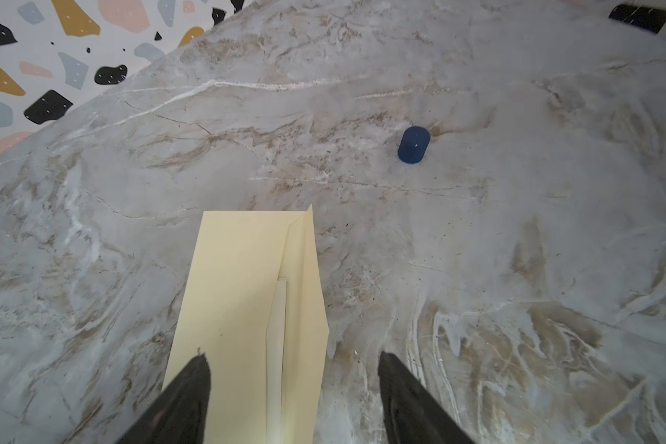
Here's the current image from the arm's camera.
### in the frame, does the small dark blue cap @ (415,140) sit left or right of the pale yellow envelope?
Right

### For reaching the small dark blue cap @ (415,140), does the pale yellow envelope go up or down in the picture?
Up

### If the camera-carrying gripper advances 330 mm, do the fingertips stop short of the point even with the pale yellow envelope?
No

